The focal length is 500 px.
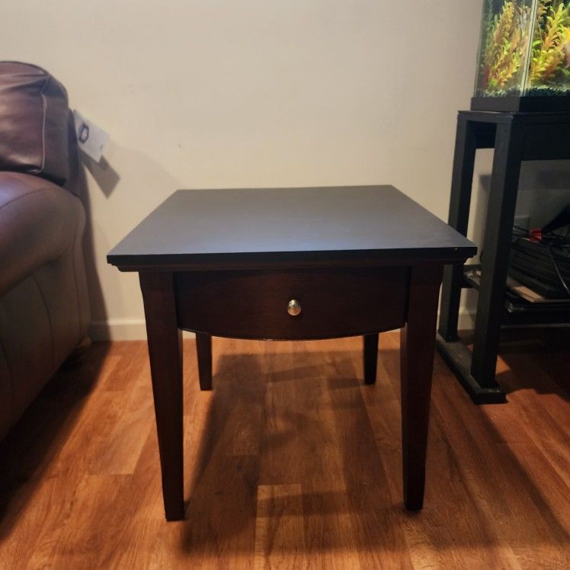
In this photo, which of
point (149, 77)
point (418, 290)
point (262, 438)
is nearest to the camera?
point (418, 290)

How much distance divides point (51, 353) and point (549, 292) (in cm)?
112

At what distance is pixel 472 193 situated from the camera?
139 centimetres

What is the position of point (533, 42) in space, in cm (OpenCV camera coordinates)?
(47, -46, 95)

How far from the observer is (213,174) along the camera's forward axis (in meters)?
1.35

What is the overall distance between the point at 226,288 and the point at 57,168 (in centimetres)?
63

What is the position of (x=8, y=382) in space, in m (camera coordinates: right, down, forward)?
(-0.49, 0.17, 0.88)

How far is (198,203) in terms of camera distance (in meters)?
0.98

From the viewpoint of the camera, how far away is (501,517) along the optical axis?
842 mm

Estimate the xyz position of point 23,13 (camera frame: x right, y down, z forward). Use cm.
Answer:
(-63, -66, 120)

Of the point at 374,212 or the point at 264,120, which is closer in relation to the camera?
the point at 374,212

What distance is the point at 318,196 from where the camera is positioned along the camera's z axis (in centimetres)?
103

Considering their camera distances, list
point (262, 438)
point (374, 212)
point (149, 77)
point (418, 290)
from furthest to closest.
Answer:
point (149, 77), point (262, 438), point (374, 212), point (418, 290)

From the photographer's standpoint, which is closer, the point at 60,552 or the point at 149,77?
the point at 60,552

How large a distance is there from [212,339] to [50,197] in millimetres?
625

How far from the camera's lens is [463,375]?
1216mm

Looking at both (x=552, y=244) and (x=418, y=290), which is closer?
(x=418, y=290)

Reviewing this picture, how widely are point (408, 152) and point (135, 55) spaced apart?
29.3 inches

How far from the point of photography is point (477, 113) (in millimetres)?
1115

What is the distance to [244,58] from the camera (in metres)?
1.25

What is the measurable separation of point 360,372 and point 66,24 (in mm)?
1130

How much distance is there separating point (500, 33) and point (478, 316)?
62 cm

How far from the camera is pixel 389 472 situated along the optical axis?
0.95 metres
